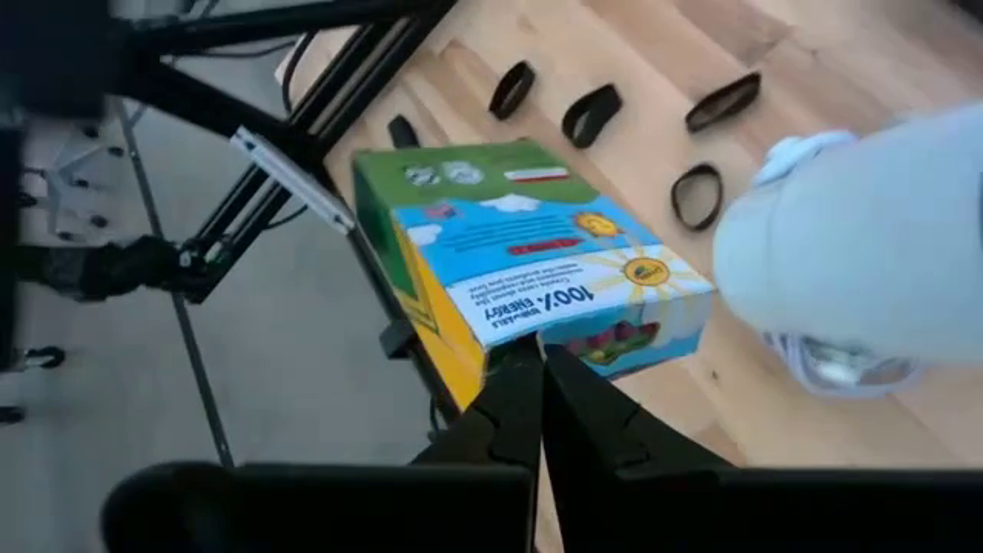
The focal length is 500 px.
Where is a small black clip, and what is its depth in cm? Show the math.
Position in the image: (595, 108)
Edges: (570, 138), (613, 84)
Size in pixels = √((613 − 570)² + (138 − 84)²) = 69 px
Actual size ≈ 5.6 cm
Distance from the camera = focal length × actual size / size in pixels = 500 × 5.6 / 69 = 40.6 cm
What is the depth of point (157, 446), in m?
2.17
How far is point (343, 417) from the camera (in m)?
1.61
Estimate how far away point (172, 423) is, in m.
2.13
